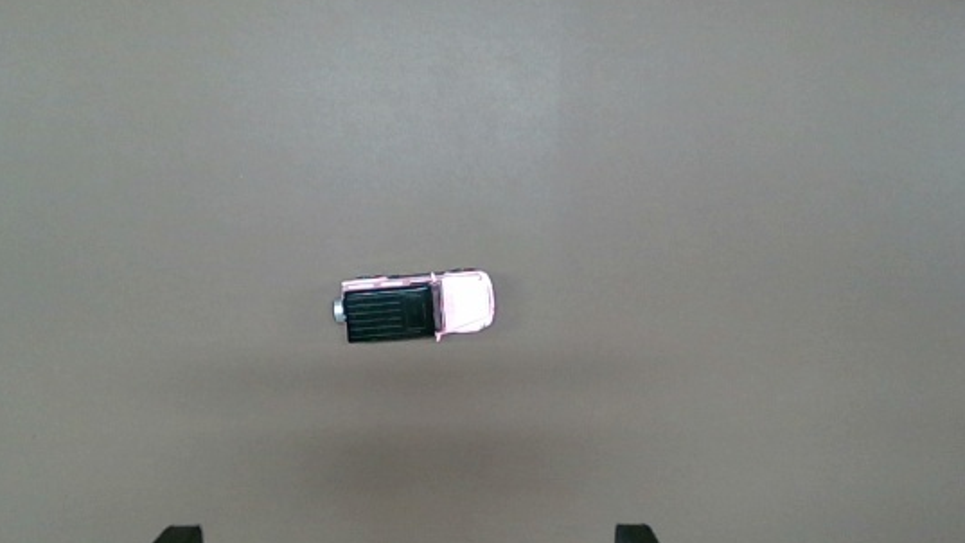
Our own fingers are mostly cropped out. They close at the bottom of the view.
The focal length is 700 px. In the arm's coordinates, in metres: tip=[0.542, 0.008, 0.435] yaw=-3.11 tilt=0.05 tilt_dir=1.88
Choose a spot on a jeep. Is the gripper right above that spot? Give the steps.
Jeep: at (416, 308)
Going straight down, the gripper lands at: (436, 282)
Offset right in the image ≈ -0.017 m
Offset up in the image ≈ -0.018 m
Image right, in the arm's axes = (cos(yaw), sin(yaw)) = (cos(-3.11), sin(-3.11)) = (-1.000, -0.032)
Image up, in the arm's axes = (-sin(yaw), cos(yaw)) = (0.032, -1.000)
Move = offset right × image right + offset up × image up = -0.017 × (-1.000, -0.032) + (-0.018) × (0.032, -1.000) = (0.016, 0.019) m
Target = tip + move = (0.542, 0.008) + (0.016, 0.019) = (0.558, 0.027) m
Length of the move = √(0.016² + 0.019²) = 0.025 m
Lined up (within 0.02 m)? 0.025 ≥ 0.02, so no
